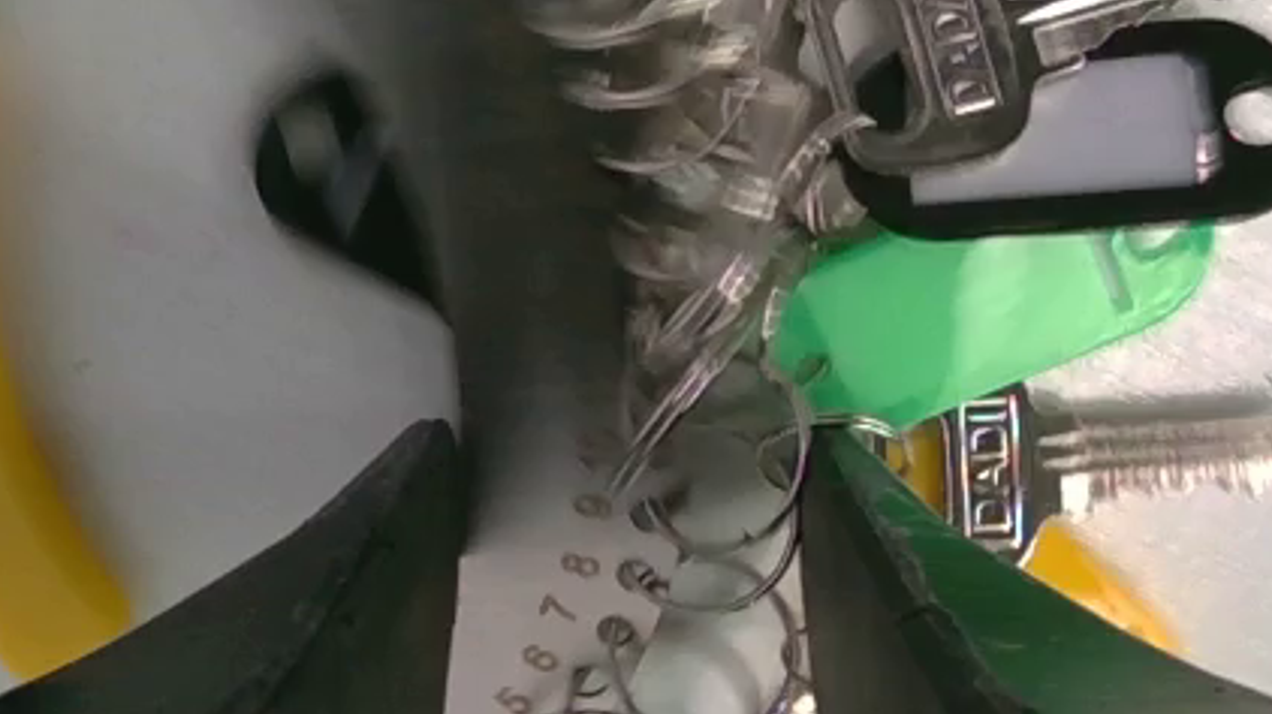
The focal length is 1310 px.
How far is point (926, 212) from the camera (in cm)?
13.8
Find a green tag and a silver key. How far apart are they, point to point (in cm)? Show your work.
Green tag: pixel (923, 317), depth ≈ 14.2 cm
Silver key: pixel (987, 28), depth ≈ 13.7 cm
Offset across the image ≈ 3.1 cm
Depth offset = 14.2 - 13.7 = 0.5 cm
Straight-line distance = sqrt(offset across the image^2 + depth offset^2) = sqrt(3.1^2 + 0.5^2) = 3.1 cm
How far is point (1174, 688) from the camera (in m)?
0.075
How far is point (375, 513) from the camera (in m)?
0.112
